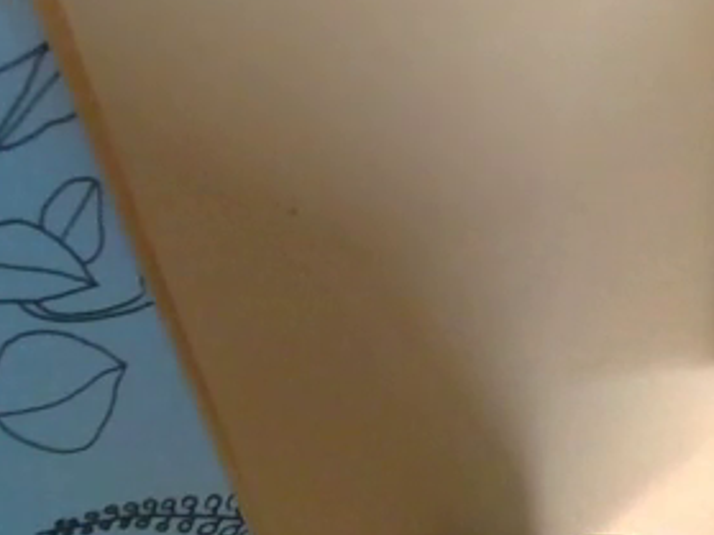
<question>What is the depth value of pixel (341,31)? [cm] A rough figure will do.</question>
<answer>7 cm</answer>
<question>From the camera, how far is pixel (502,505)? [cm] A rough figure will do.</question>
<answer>9 cm</answer>
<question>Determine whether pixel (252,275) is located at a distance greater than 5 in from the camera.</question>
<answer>No</answer>
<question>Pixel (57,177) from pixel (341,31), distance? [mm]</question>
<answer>22 mm</answer>
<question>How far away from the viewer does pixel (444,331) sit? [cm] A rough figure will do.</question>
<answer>8 cm</answer>
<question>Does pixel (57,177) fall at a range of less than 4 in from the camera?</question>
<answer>Yes</answer>
